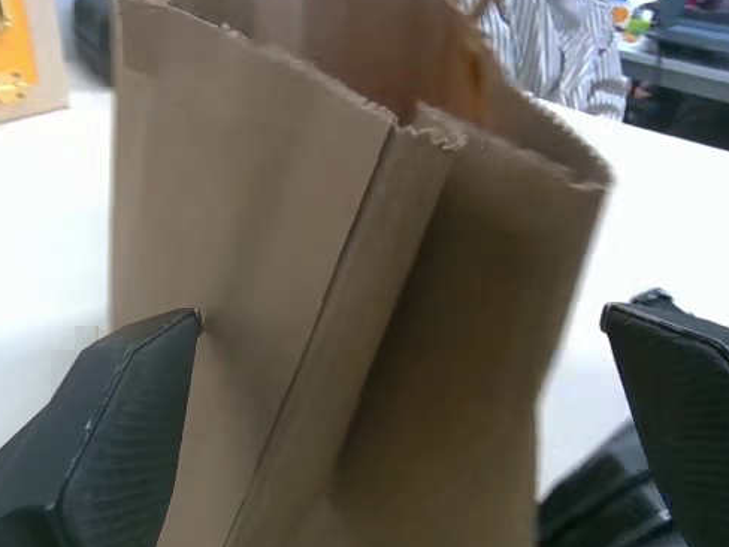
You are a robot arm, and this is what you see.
- depth diff the surface at (581, 94) - the surface at (263, 298): 0.836 m
- the surface at (551, 175) camera depth: 0.082 m
- more distant of the surface at (275, 65) / the surface at (623, 20): the surface at (623, 20)
- the surface at (683, 319) distance from viewpoint: 0.088 m
- lens-to-surface at (284, 93) distance: 0.088 m
- the surface at (581, 94) / the surface at (623, 20) distance: 0.286 m
